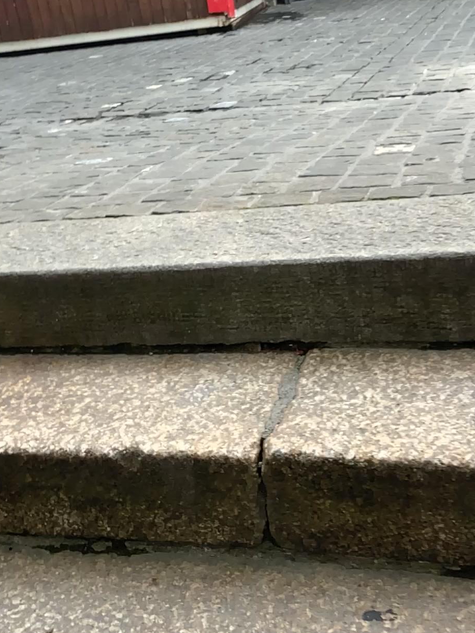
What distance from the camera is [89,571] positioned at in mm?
1260

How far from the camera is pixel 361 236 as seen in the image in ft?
4.66

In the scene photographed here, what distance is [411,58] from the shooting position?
13.0ft

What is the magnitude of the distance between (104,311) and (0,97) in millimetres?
3659

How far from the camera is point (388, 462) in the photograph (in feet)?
3.46

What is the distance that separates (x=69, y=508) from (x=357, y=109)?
2040 mm

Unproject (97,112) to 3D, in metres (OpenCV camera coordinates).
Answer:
(-0.64, -0.93, 3.75)

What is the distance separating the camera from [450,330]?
51.5 inches

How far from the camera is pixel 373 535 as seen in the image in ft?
3.69

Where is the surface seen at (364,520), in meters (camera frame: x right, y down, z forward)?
(0.17, 0.27, 1.12)

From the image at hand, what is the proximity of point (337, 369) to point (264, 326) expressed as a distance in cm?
15

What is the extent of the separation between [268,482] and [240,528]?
9cm

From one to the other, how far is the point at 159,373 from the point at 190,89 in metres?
2.88

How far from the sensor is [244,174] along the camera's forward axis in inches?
79.2

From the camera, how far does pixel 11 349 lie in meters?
1.59

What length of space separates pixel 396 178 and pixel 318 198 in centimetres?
20

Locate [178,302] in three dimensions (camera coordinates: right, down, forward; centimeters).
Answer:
(-10, -2, 143)

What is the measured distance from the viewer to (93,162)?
253 centimetres
